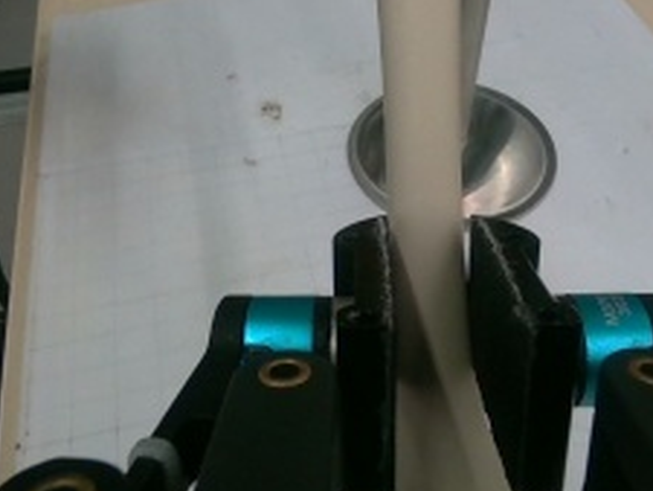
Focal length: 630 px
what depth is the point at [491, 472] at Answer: Depth: 9.1cm.
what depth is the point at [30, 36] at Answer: Depth: 164.8cm.
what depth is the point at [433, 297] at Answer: Depth: 9.8cm.
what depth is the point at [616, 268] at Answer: Depth: 38.3cm.
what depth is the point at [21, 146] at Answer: Depth: 139.0cm.
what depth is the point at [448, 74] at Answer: Depth: 9.5cm.
